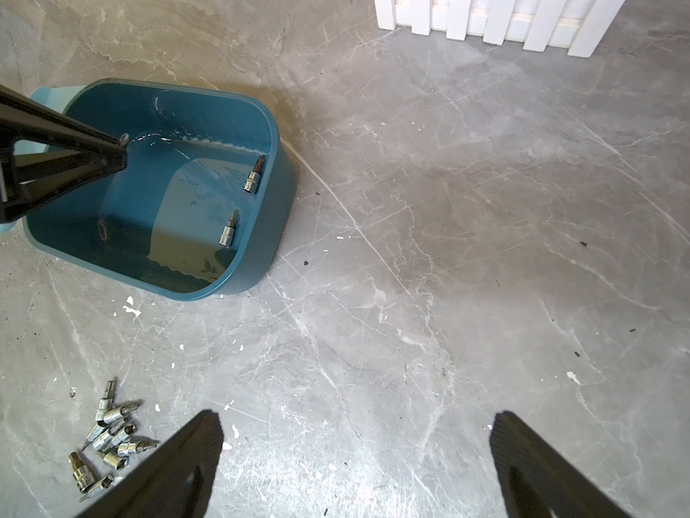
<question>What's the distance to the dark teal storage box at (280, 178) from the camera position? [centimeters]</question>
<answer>24.7</answer>
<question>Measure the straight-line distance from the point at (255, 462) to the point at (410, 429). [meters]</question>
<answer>0.136</answer>
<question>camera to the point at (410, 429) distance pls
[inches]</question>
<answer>9.1</answer>
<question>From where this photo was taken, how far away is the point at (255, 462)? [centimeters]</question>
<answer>25.1</answer>
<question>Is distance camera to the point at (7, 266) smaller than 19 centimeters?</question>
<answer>no</answer>
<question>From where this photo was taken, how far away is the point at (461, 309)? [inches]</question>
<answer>9.4</answer>
